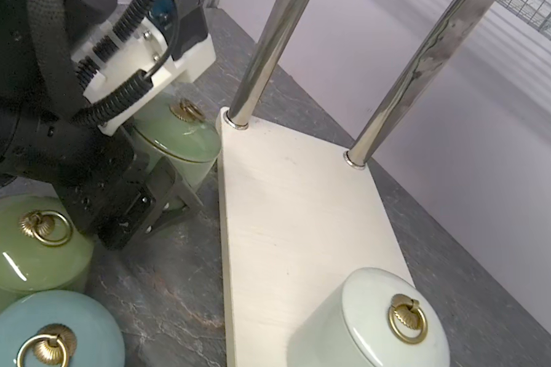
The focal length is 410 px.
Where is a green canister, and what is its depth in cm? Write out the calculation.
Position in the image: (31, 254)
Edges: (3, 199), (39, 291)
Apparent span = sqrt((39 - 3)^2 + (291 - 199)^2) = 99 px
Real span ≈ 5.9 cm
Depth = focal length * real span / apparent span = 410 * 5.9 / 99 = 24.4 cm
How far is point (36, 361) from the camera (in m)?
0.215
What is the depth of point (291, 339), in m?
0.304
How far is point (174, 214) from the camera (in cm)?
29.2
